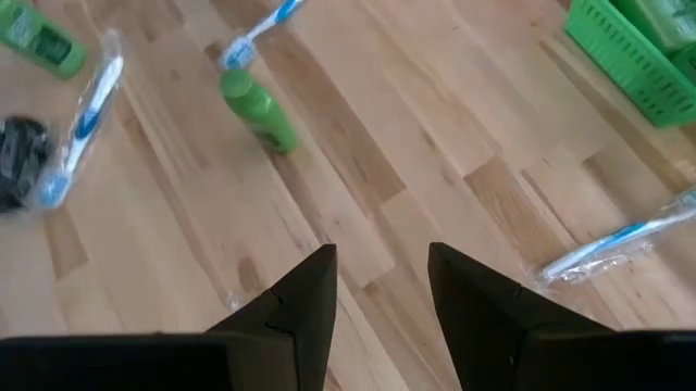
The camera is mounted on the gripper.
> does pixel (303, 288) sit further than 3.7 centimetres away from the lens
Yes.
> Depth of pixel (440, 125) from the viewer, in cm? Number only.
31.4
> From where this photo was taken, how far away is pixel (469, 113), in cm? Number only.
31.5
